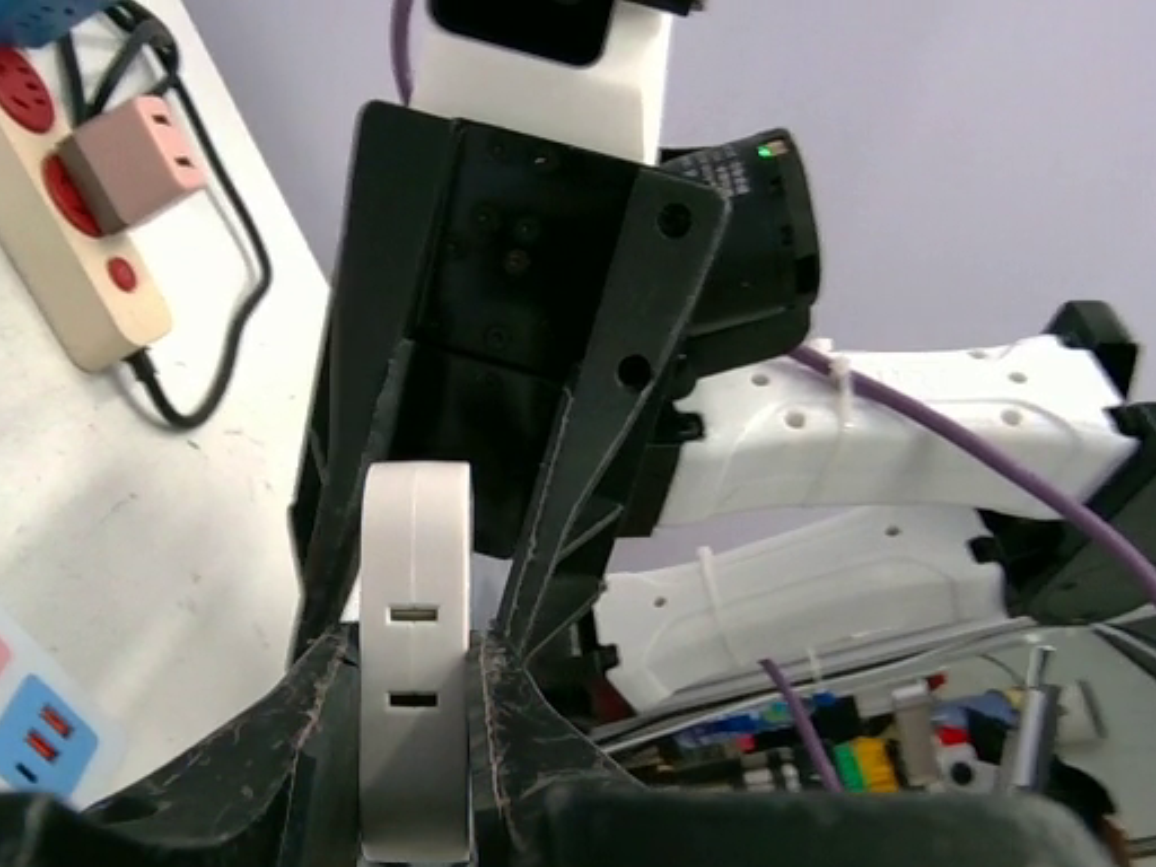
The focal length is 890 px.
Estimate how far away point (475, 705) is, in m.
0.11
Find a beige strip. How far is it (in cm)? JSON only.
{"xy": [21, 213], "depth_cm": 35.8}
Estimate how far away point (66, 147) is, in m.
0.36
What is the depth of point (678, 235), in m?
0.19
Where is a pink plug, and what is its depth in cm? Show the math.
Pixel: (120, 163)
Edge pixels: (82, 192), (185, 132)
Span in the image = √((185 − 82)² + (192 − 132)²) = 119 px
Physical span ≈ 5.0 cm
Depth = focal length × physical span / span in the image = 890 × 5.0 / 119 = 37.4 cm
